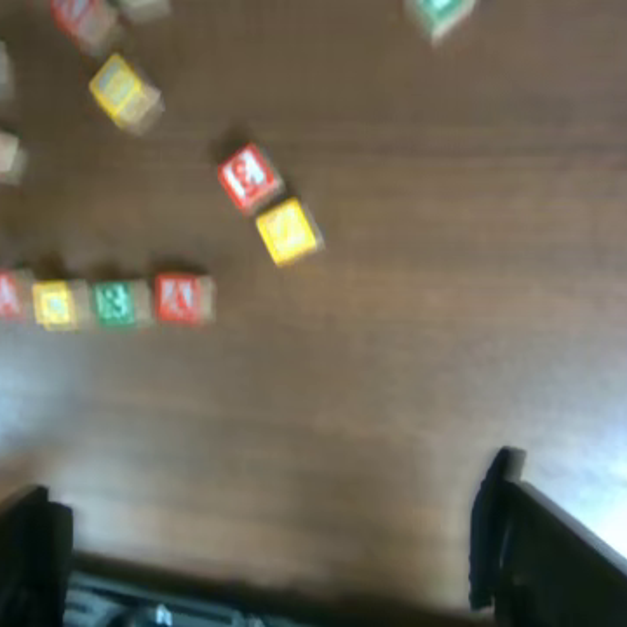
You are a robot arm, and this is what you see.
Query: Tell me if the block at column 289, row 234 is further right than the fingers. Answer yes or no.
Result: yes
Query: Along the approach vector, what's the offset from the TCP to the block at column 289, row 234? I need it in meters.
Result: Still 0.280 m.
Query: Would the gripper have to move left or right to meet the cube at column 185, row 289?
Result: Left, judging by the image.
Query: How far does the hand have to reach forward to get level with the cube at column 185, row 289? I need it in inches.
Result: 11.3 in ahead.
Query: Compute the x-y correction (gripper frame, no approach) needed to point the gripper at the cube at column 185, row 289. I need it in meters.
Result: Move 0.040 m left and 0.077 m down.
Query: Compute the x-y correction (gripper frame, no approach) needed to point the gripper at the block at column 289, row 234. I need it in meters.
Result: You'd move 0.030 m right and 0.035 m down.
